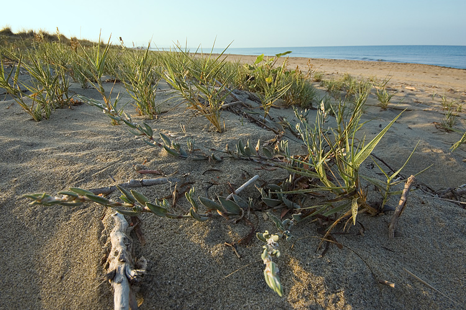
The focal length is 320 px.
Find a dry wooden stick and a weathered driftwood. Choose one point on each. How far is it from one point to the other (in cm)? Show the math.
Dry wooden stick: at (400, 206), depth ≈ 44.8 cm
Weathered driftwood: at (134, 185), depth ≈ 52.1 cm
Offset in the image plane ≈ 40.2 cm
Depth offset = 52.1 − 44.8 = 7.3 cm
Distance = √(offset in the image plane² + depth offset²) = √(40.2² + 7.3²) = 40.9 cm
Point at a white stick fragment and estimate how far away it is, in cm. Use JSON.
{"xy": [243, 186], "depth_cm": 50.4}
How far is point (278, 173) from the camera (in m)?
0.571
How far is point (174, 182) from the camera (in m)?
0.543
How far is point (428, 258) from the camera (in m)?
0.436
